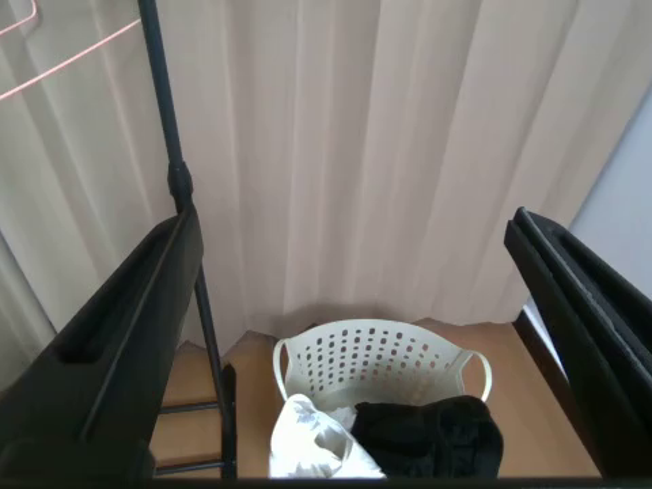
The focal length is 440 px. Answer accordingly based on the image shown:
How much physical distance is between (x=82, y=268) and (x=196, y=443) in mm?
539

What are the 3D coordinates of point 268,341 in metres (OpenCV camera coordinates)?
(-0.185, 0.312, 1.419)

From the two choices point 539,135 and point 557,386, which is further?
point 557,386

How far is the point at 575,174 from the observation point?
1.127 m

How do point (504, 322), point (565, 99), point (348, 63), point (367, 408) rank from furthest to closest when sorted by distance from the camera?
point (504, 322)
point (367, 408)
point (565, 99)
point (348, 63)

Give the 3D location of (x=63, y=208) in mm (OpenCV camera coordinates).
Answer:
(-572, -78, 954)

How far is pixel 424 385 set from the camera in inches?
46.53

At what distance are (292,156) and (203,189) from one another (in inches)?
7.94

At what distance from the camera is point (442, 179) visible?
106.0cm

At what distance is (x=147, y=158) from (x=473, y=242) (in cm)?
86.8

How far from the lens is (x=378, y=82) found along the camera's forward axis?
2.792 ft

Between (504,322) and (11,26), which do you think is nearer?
(11,26)

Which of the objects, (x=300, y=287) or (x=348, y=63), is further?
(x=300, y=287)

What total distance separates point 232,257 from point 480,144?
65.4cm

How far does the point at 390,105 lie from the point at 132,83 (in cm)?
49.1

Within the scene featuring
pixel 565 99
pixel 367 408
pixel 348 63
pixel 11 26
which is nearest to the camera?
pixel 11 26

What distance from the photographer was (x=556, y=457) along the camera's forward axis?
3.998 ft

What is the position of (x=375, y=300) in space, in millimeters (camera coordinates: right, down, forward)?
(154, 175, 1371)

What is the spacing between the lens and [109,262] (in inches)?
40.19

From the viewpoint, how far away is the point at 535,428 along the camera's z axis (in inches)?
50.24

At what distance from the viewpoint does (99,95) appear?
804 mm

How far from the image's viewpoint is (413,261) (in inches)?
49.49

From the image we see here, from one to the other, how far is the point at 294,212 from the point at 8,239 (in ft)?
1.968
